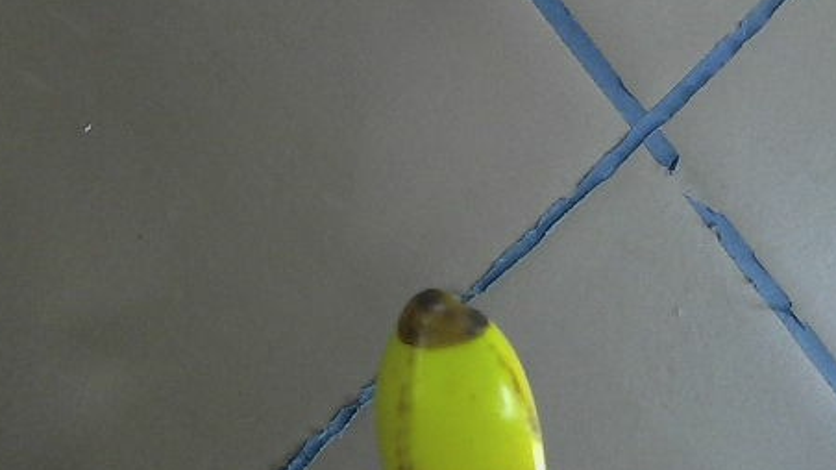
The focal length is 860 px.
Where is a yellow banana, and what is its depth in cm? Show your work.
Pixel: (459, 424)
Edges: (377, 424), (536, 419)
Size in the image = sqrt((536 - 377)^2 + (424 - 419)^2) = 159 px
Real size: about 2.9 cm
Depth = focal length * real size / size in the image = 860 * 2.9 / 159 = 15.7 cm
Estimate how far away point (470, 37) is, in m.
0.35
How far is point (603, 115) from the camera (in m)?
0.37
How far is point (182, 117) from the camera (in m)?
0.33
